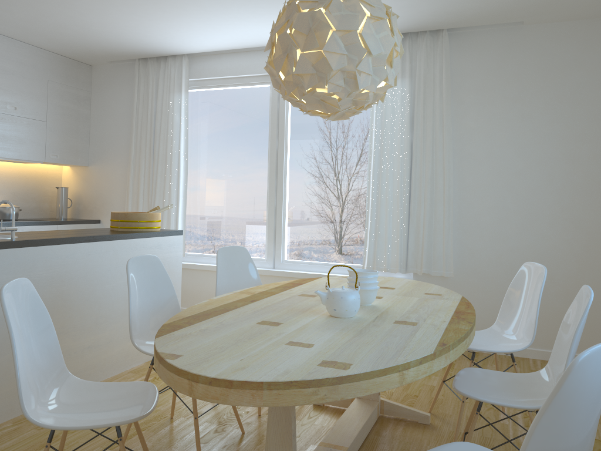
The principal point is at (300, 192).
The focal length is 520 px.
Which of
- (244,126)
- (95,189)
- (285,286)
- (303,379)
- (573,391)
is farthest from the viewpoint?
(95,189)

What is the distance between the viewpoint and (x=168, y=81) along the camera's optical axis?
5466mm

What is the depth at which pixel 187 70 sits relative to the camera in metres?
5.44

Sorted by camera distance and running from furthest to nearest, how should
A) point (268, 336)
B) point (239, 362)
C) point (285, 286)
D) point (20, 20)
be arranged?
point (20, 20), point (285, 286), point (268, 336), point (239, 362)

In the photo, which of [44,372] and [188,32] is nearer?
[44,372]

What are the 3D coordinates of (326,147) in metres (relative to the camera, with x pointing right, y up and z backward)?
(0.25, 0.43, -4.96)

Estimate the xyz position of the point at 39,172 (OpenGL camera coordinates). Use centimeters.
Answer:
(-290, 22, -577)

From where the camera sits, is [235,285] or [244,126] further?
[244,126]

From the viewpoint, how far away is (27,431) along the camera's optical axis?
8.63 feet

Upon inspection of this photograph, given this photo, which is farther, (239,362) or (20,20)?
(20,20)

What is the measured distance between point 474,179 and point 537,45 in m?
1.19

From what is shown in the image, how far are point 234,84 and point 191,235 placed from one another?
5.38ft

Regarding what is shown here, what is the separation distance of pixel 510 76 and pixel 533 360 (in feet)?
7.54

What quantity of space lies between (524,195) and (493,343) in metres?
1.76

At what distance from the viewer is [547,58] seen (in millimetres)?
4192

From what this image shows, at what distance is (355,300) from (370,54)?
103 cm

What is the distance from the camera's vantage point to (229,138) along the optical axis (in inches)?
211

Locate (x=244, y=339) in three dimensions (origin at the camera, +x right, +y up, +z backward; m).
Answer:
(-0.19, -0.49, -1.74)

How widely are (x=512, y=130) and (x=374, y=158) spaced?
1.16 m

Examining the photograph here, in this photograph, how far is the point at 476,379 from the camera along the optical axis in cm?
222

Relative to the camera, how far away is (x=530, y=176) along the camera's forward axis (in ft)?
13.8

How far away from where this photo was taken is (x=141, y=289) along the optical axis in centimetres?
263

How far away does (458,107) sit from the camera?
14.6 ft
